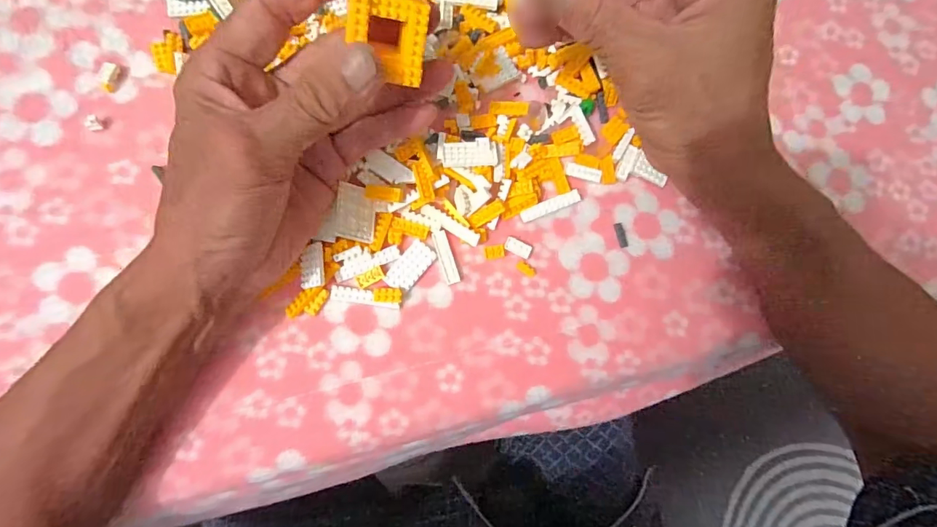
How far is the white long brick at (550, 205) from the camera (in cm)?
28.8
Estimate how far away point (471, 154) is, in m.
0.27
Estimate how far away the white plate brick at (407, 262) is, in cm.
27.1
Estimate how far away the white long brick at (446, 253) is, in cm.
27.7
